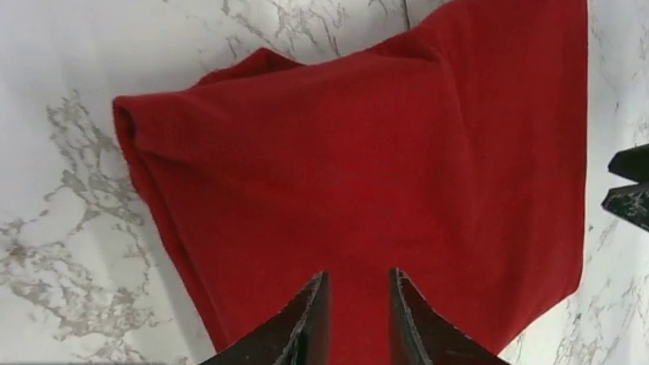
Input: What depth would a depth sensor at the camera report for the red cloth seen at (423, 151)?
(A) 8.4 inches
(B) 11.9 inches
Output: (A)
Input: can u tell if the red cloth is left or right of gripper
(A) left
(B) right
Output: (B)
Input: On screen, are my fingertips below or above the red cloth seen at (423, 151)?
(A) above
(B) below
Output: (B)
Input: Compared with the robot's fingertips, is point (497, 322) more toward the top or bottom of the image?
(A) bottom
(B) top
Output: (A)
